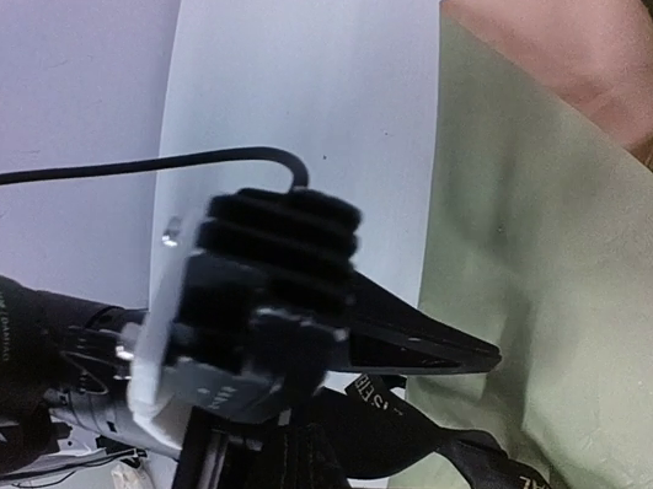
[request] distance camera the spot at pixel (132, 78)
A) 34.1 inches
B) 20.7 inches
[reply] B)
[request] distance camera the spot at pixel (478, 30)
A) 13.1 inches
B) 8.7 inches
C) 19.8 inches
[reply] B)
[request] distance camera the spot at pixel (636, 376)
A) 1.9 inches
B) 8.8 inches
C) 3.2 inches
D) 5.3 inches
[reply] D)
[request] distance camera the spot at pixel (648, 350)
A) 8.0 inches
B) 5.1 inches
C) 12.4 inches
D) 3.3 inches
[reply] B)
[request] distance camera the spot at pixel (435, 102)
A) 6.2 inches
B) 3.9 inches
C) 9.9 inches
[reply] C)
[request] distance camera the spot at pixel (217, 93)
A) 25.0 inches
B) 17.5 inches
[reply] B)
